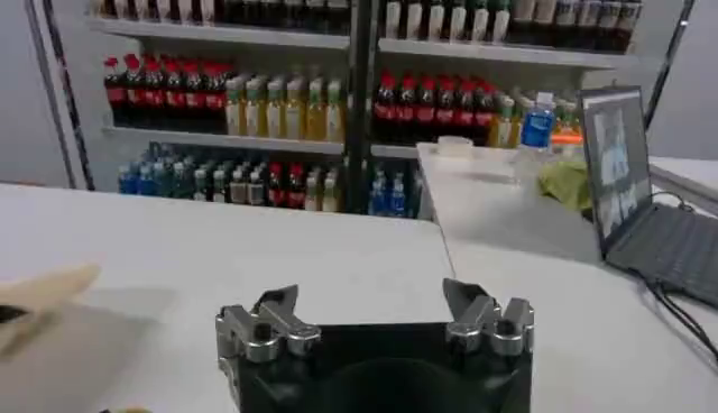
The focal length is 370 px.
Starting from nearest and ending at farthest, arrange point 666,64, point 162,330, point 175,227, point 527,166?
point 162,330
point 175,227
point 527,166
point 666,64

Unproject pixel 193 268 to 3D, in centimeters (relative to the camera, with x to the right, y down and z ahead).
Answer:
(-21.3, 6.9, 46.4)

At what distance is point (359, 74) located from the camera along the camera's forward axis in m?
1.178

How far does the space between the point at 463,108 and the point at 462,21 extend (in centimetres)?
28.4

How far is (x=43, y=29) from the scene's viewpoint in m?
1.805

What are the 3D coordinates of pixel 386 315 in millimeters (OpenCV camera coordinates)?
(25, 113, 412)

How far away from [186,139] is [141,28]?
14.97 inches

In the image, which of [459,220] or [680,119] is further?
[680,119]

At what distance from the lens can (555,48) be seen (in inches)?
50.09

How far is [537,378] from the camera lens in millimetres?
343

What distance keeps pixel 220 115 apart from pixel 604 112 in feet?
4.013

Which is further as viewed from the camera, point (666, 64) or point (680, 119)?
point (680, 119)

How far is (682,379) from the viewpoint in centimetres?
35.4

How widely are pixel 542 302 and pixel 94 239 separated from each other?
0.597 metres

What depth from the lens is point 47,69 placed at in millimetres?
1875

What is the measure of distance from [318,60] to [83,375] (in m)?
1.477

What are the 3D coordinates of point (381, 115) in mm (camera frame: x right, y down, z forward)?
(66, -351, 1326)

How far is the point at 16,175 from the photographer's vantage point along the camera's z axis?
2.119m

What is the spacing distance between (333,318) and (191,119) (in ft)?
4.116

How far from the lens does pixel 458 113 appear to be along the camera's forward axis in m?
1.331

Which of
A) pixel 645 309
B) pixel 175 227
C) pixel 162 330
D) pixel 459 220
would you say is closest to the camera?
pixel 162 330

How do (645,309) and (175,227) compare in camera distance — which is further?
(175,227)

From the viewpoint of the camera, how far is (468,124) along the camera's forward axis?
1.346 m
